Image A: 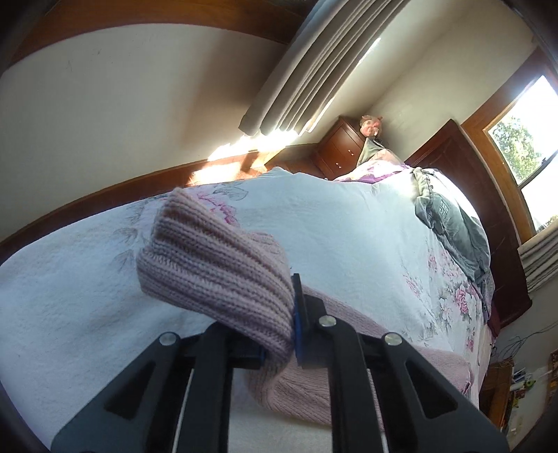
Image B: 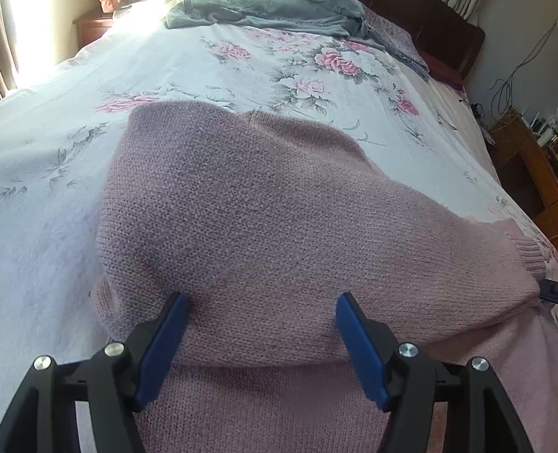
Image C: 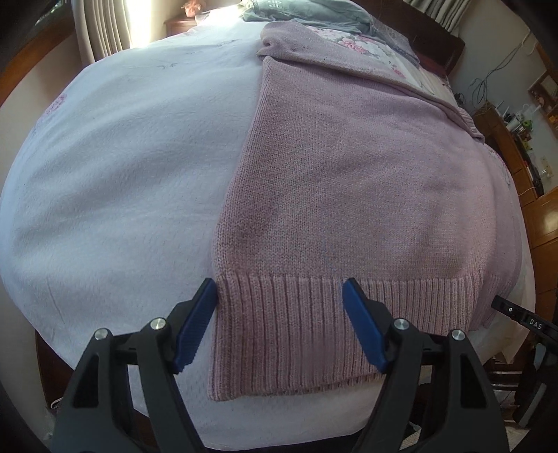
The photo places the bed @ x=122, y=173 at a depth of 0.15 meters.
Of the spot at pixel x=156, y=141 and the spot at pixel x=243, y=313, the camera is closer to the spot at pixel x=243, y=313.
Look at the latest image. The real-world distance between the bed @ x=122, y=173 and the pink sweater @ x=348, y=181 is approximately 0.20 meters.
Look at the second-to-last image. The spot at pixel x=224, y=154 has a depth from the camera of 0.14 meters.
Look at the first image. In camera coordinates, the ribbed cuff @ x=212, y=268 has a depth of 0.07 meters.
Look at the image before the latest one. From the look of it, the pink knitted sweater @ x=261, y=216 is 0.14 meters from the camera.
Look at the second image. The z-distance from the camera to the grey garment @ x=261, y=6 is 0.70 meters.
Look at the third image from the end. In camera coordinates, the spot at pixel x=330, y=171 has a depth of 1.62 meters.
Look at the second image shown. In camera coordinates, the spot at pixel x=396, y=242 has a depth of 0.16 meters.
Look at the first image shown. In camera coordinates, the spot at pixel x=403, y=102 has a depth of 1.30 meters.
